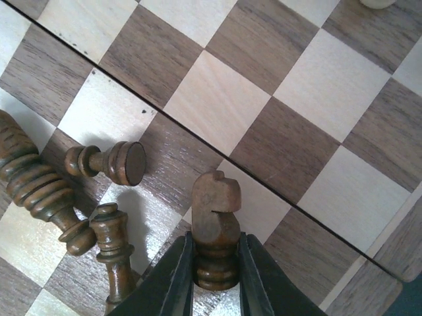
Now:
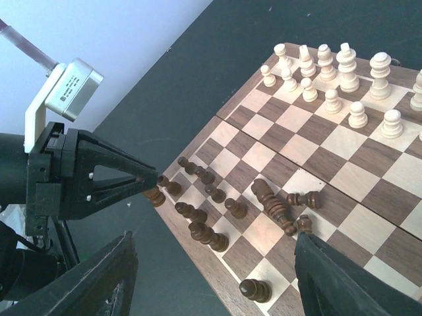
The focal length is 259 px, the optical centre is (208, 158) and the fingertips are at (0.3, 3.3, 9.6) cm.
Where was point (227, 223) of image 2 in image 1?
out of view
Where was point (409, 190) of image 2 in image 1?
[321, 126]
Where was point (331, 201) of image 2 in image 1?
[168, 155]
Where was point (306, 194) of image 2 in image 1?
[109, 151]
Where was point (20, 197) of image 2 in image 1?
out of view
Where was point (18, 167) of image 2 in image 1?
out of view
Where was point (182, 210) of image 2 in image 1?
out of view
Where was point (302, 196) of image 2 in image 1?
[101, 156]
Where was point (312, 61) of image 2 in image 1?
out of view
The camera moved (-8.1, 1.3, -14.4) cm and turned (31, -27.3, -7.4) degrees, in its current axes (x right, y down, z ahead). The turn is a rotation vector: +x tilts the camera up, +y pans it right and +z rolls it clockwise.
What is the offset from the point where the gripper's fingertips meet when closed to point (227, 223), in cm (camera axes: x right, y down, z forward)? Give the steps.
In image 1: out of view, so can't triangulate
Depth ≈ 26.4 cm
Right of the camera = (x - centre x) × depth / focal length = (227 - 208) × 26.4 / 259 = 1.9 cm
Down from the camera = (y - centre y) × depth / focal length = (223 - 158) × 26.4 / 259 = 6.6 cm
From the fingertips = (right, down, depth) - fingertips = (1.9, 6.6, 26.4) - (0.3, 3.3, 9.6) = (1.6, 3.3, 16.8) cm
Between the fingers? no
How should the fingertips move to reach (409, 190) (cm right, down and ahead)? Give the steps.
In image 1: (321, 126)
Lens distortion: small
Corrected for the turn = (321, 126) rotated by (-31, 27.3, 7.4) degrees = (558, 336)
Parallax in x = 558 - 409 = 149 px
Pixels from centre = 558 - 208 = 350 px
Depth = (focal length × move right - pixels from centre × move ahead) / parallax = (259 × (-8.1) - 350 × (-14.4)) / 149 = (-2097.9 - (-5040)) / 149 = 2942.1 / 149 = 19.7 cm
Right of the camera ≈ 15.5 cm
Down from the camera ≈ 2.5 cm
From the fingertips = (right, down, depth) - fingertips = (15.5, 2.5, 19.7) - (0.3, 3.3, 9.6) = (15.2, -0.8, 10.1) cm
Between the fingers? no
